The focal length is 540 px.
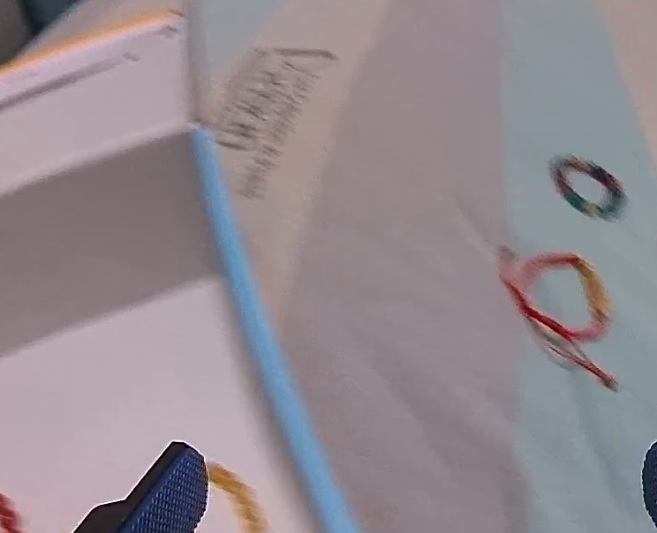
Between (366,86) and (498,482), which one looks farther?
(366,86)

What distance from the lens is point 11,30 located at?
2.593 ft

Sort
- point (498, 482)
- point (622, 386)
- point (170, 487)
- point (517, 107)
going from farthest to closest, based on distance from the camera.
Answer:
point (517, 107) > point (622, 386) > point (498, 482) > point (170, 487)

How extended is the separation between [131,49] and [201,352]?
12.27 inches

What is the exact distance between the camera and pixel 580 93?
1.628 ft

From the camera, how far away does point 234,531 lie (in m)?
0.254

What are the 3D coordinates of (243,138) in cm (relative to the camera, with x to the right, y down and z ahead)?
(-7.8, -11.5, 47.5)

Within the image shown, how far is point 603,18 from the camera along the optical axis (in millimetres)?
620

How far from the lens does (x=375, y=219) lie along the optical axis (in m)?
0.387

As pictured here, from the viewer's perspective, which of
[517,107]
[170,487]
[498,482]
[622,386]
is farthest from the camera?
[517,107]

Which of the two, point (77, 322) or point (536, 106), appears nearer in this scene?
point (77, 322)

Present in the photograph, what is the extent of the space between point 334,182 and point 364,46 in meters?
0.251

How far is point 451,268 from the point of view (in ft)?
1.151

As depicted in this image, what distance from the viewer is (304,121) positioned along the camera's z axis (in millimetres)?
486

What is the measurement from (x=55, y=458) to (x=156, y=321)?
0.113 metres

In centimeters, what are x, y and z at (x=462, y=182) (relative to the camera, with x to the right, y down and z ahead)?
(10.2, -6.6, 40.9)

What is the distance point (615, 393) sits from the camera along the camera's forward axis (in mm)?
278

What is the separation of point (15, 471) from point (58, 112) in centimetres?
32.8

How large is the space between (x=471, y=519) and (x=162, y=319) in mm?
228

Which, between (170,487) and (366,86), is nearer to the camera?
(170,487)

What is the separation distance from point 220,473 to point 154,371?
8.3 centimetres

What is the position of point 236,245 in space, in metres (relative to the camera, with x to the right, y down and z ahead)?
(-0.039, -0.009, 0.225)

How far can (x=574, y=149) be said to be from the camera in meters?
0.433
